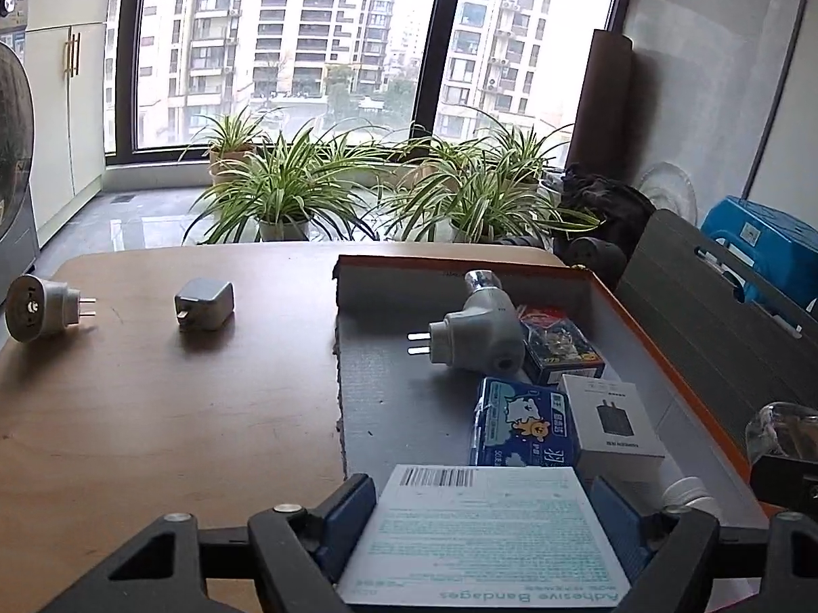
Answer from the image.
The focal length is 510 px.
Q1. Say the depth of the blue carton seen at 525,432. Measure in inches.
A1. That's 10.9 in.

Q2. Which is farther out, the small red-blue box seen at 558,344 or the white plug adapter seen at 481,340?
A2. The small red-blue box is more distant.

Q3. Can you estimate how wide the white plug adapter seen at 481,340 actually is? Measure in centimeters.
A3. Close to 5.4 cm.

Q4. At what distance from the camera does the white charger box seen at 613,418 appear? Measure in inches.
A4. It's roughly 12.2 in from the lens.

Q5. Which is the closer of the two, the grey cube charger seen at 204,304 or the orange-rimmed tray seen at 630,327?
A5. That would be the grey cube charger.

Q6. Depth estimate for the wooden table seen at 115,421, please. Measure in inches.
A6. 10.2 in or so.

